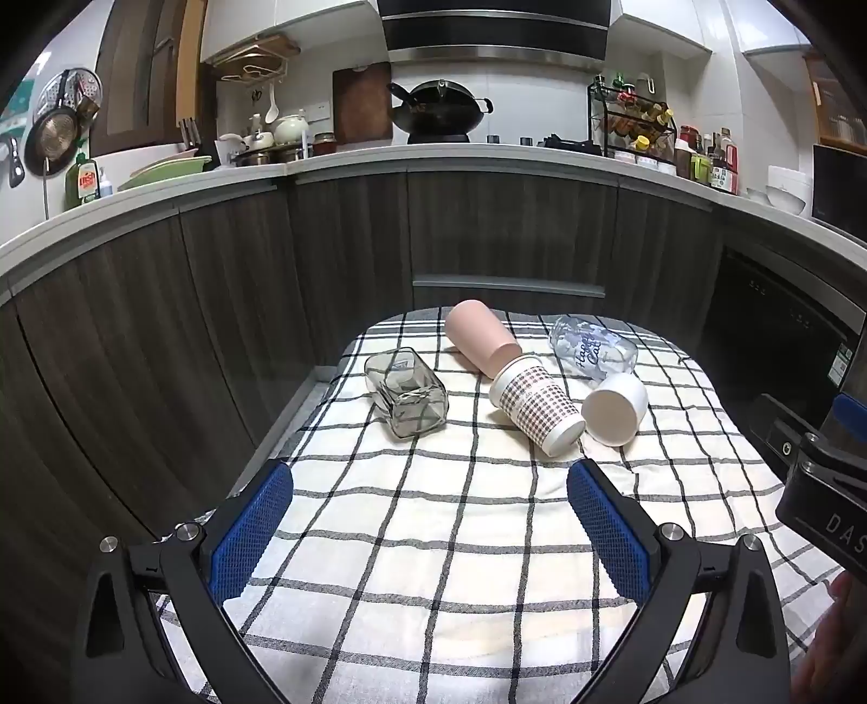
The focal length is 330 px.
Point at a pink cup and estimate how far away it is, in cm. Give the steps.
Pixel: (474, 328)
Opposite edges: (462, 353), (499, 320)
Apparent size = √((499 − 462)² + (353 − 320)²) = 50 px
True size ≈ 6.7 cm
Depth = focal length × true size / apparent size = 330 × 6.7 / 50 = 44.2 cm
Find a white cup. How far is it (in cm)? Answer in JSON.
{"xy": [615, 406], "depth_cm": 30.2}
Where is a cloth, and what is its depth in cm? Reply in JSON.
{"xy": [434, 565], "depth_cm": 22.4}
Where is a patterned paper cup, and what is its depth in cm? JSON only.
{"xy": [525, 392], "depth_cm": 32.3}
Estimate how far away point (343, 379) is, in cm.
44.3
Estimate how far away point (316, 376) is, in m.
1.234
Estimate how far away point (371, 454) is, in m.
0.326
